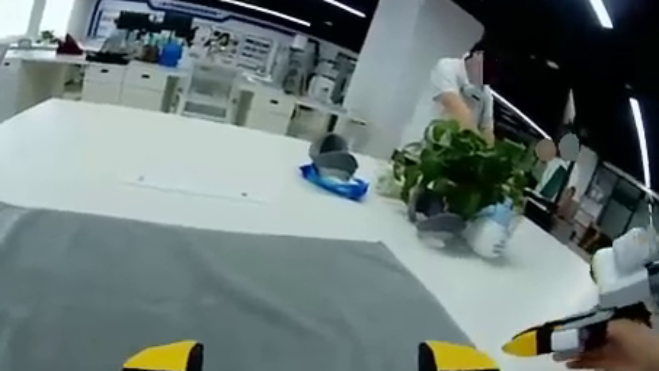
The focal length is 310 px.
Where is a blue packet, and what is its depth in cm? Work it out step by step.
Position in the image: (351, 189)
Edges: (300, 171), (365, 192)
Apparent size = √((365 − 300)² + (192 − 171)²) = 68 px
Actual size ≈ 17.3 cm
Distance from the camera = focal length × actual size / apparent size = 310 × 17.3 / 68 = 78.9 cm
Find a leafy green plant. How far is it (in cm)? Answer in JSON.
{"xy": [470, 172], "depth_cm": 67.6}
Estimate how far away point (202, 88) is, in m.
2.459
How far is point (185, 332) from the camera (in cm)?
25.4
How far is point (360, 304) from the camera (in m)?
0.386
